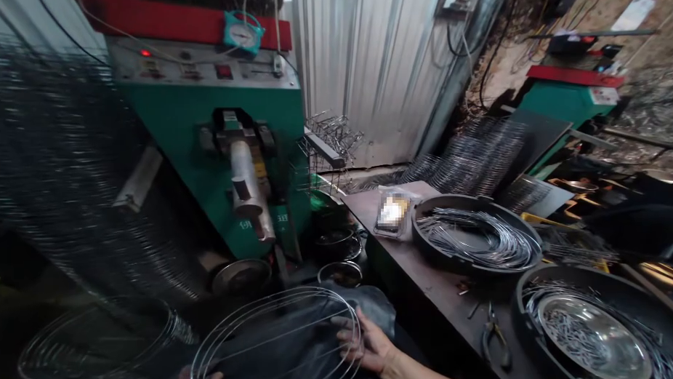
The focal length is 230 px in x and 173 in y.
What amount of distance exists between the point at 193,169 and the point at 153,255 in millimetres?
397

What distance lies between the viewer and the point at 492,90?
6.138ft

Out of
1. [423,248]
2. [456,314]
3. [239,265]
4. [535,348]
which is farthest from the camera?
[239,265]

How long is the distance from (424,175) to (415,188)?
1.342ft

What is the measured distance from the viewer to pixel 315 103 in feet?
4.084

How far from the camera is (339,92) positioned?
123.9cm

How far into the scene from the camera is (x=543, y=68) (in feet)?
3.754

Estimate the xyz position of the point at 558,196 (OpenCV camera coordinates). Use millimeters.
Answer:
(1450, 56, 1307)

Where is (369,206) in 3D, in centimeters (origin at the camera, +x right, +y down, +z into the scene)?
(12.2, 8.4, 82.7)

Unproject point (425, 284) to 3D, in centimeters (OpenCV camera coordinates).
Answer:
(23.8, 33.7, 57.6)

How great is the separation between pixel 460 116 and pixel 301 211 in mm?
1907

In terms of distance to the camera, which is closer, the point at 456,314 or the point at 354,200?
the point at 456,314

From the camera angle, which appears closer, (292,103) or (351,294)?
(351,294)

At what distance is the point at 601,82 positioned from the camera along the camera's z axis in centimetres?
104.3

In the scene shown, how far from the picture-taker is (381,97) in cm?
134.7

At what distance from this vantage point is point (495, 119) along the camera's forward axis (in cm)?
140.3

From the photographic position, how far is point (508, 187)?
1.470 m

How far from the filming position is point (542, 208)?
55.40 inches

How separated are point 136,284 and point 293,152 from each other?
722mm

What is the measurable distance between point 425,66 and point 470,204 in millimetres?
1101

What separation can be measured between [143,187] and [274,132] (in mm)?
323

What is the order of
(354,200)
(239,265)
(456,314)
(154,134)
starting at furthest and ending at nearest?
(239,265) → (354,200) → (154,134) → (456,314)

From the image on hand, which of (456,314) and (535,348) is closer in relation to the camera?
(535,348)
